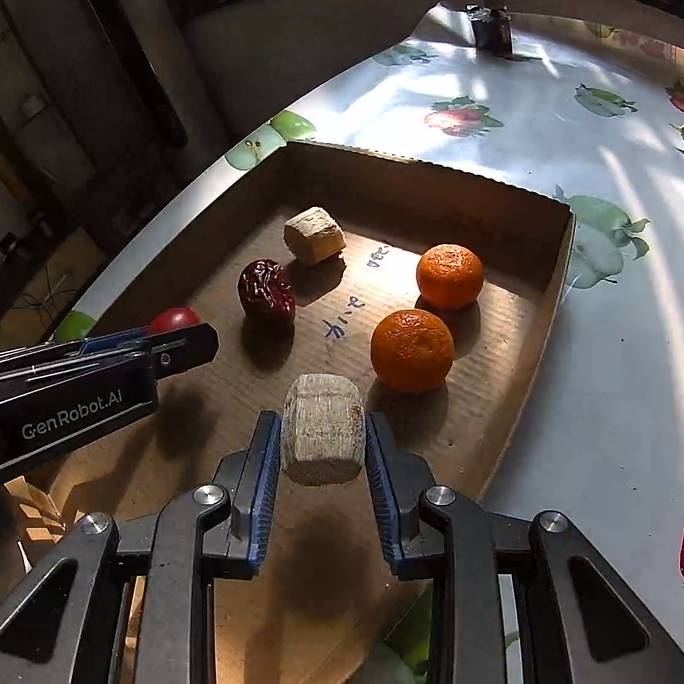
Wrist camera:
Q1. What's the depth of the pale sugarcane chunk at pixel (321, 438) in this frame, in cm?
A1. That's 11 centimeters.

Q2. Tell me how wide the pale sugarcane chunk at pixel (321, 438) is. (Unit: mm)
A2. roughly 26 millimeters

